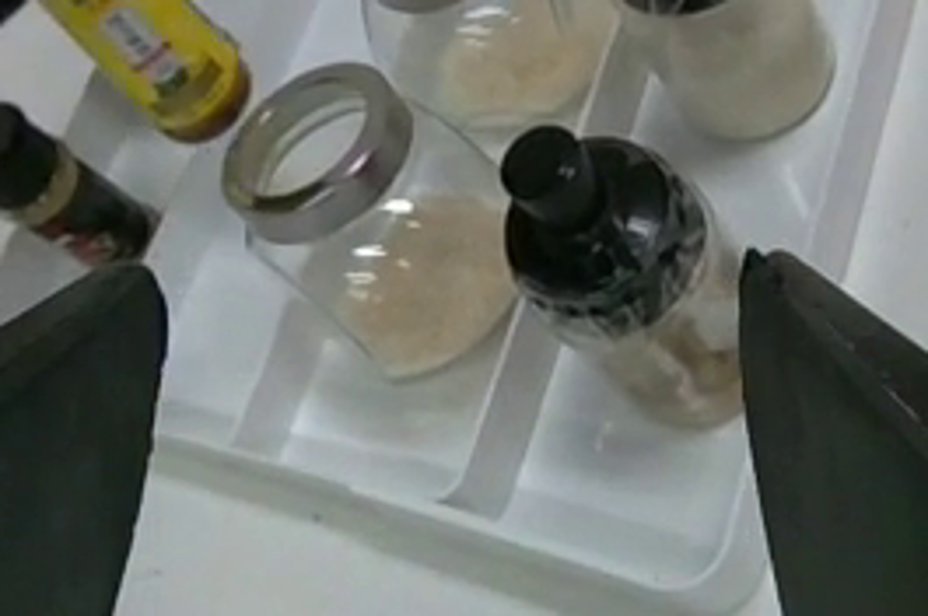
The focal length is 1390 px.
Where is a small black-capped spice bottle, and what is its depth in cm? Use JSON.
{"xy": [12, 166], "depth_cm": 54.3}
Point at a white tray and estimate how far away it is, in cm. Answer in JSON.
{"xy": [516, 456], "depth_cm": 49.6}
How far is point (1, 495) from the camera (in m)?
0.101
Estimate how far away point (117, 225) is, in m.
0.600
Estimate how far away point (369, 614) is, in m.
0.497
